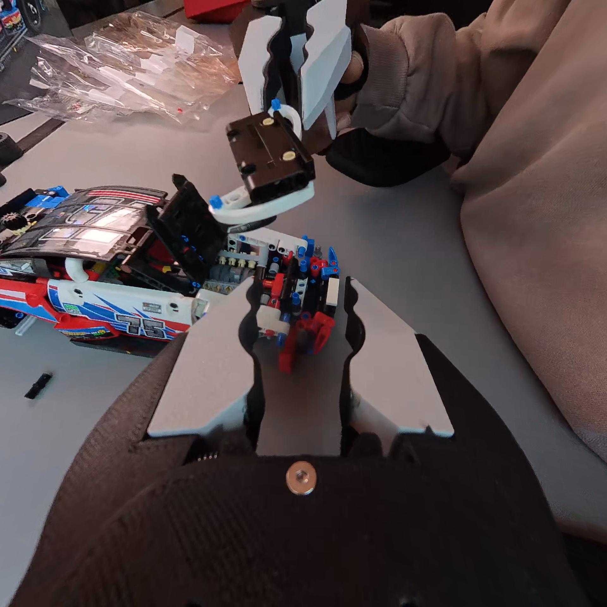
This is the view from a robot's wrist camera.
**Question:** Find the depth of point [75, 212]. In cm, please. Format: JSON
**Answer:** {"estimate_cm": 17.0}

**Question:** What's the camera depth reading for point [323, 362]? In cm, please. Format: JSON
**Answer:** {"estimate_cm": 18.6}

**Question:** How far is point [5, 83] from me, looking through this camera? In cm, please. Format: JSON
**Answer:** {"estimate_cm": 39.5}

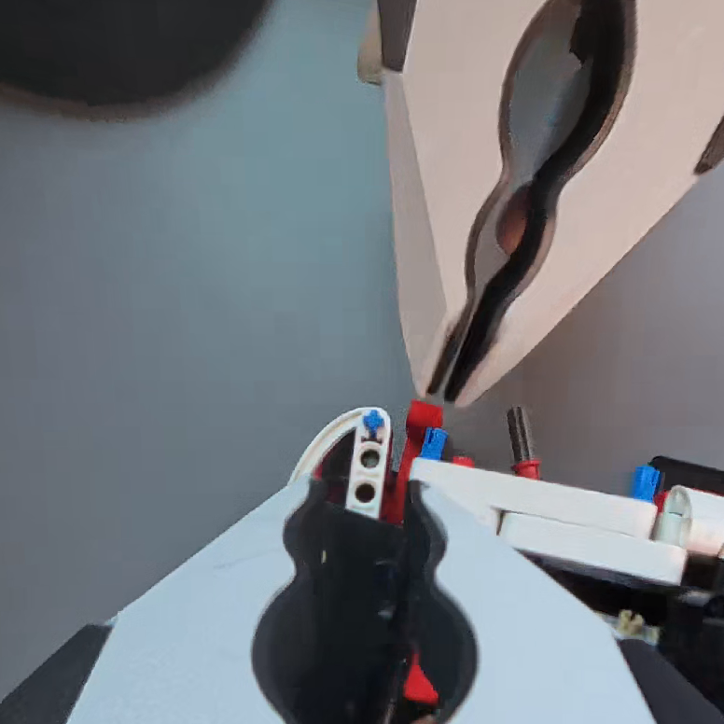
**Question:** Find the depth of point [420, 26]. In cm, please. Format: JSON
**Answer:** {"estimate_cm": 14.5}

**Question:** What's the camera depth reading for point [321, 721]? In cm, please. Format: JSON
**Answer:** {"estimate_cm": 14.2}

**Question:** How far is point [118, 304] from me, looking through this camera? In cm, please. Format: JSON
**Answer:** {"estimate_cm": 22.8}

